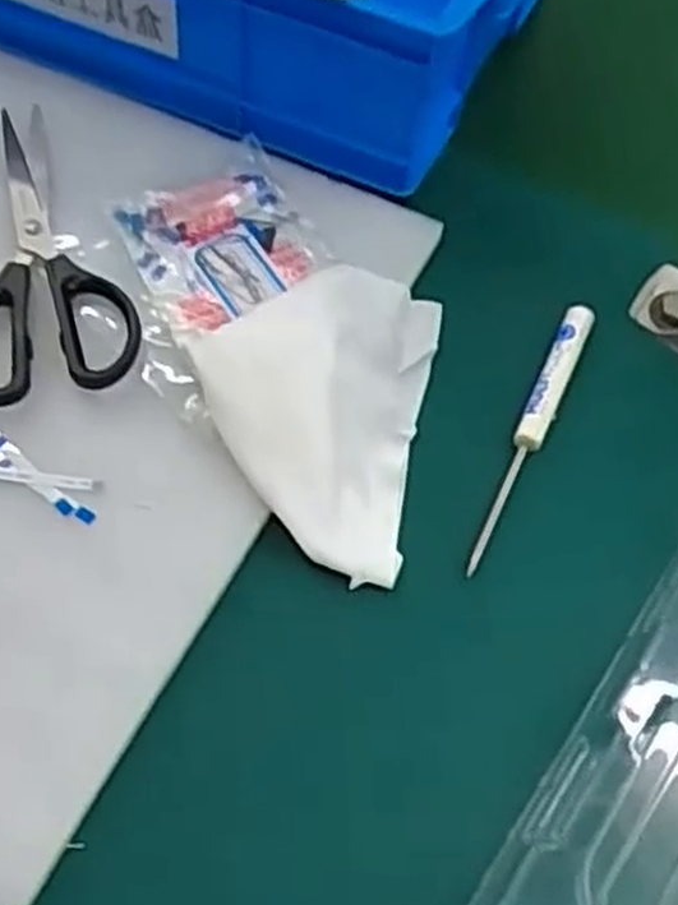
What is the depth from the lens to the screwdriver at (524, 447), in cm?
40.8
